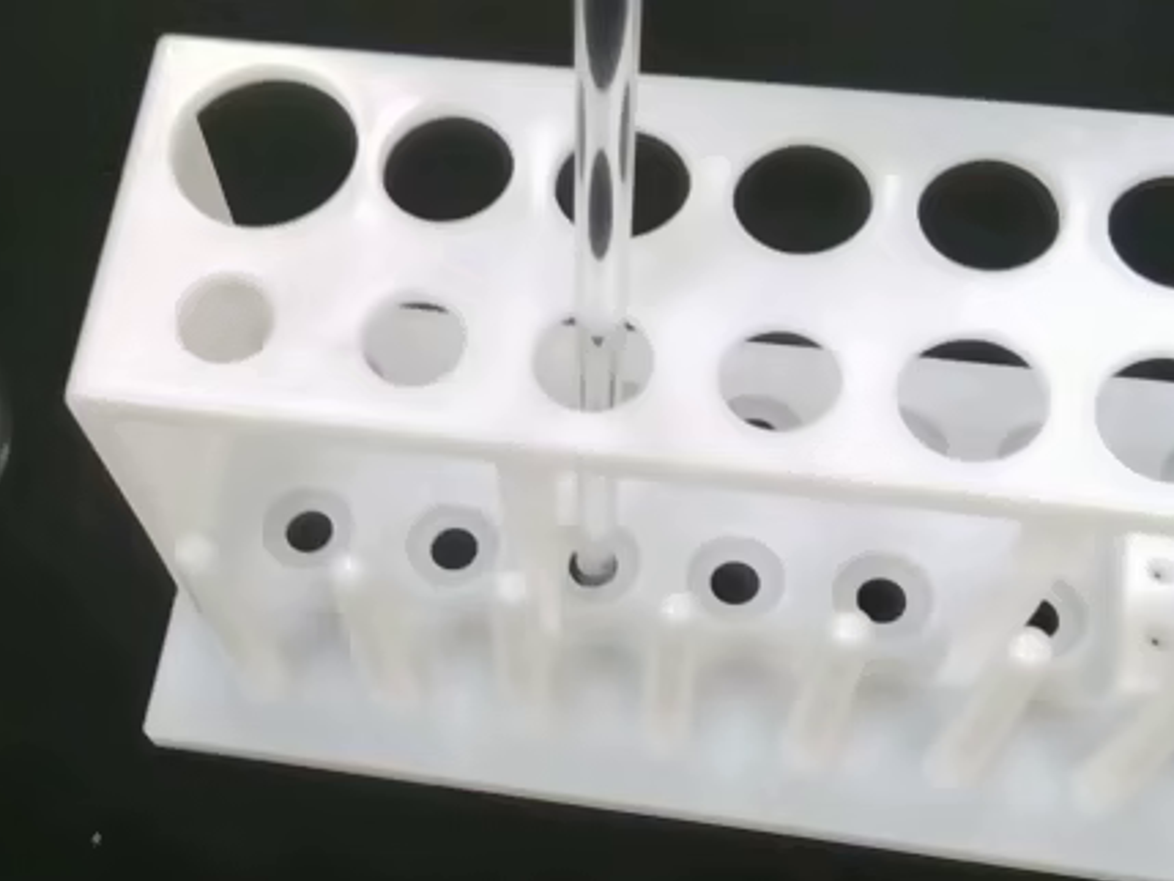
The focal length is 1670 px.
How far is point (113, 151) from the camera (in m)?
0.38
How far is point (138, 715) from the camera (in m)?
0.34
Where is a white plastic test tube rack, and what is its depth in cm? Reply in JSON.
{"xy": [318, 398], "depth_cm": 25.6}
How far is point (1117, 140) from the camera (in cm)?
26.2
